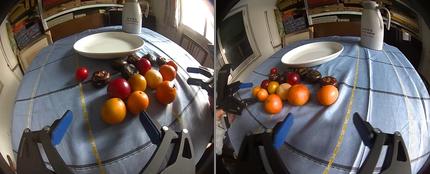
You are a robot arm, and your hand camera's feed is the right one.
**will need to grip the lone orange @ [327, 95], how wide is it
A. 6.1 inches
B. 3.1 inches
C. 1.6 inches**
C.

**How far does the lone orange @ [327, 95] lie from the point of view of this shot?
A. 5.6 inches
B. 2.7 inches**
A.

